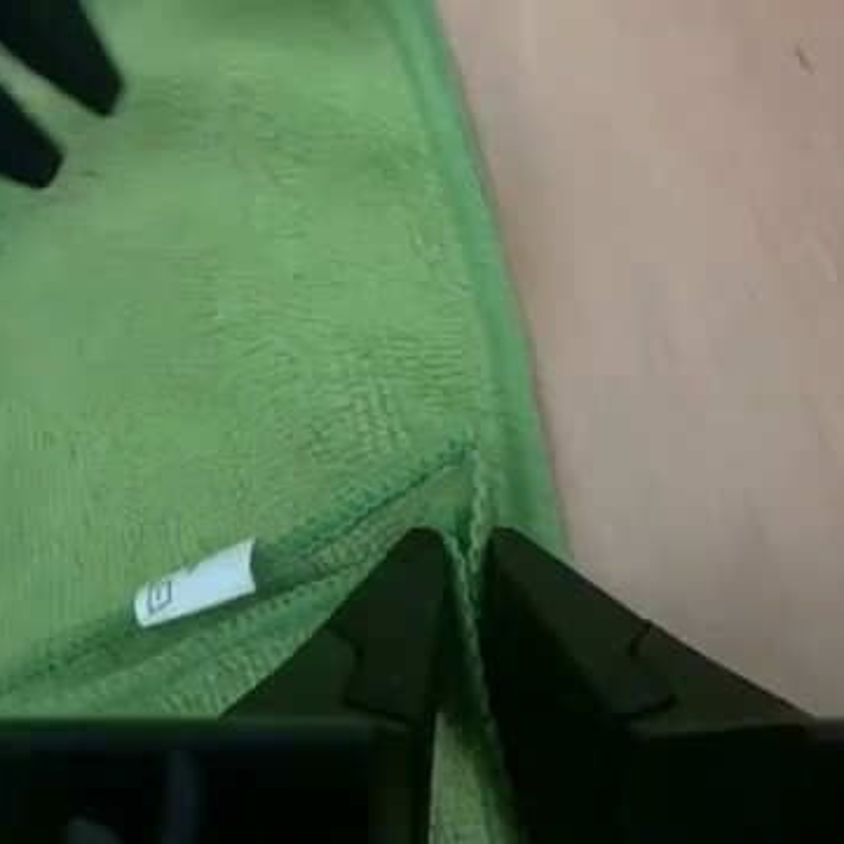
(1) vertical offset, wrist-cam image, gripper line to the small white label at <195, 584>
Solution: 15 millimeters down
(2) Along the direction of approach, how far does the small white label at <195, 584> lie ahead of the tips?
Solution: 15 millimeters
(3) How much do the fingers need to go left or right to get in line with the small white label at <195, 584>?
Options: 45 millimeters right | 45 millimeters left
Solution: 45 millimeters left
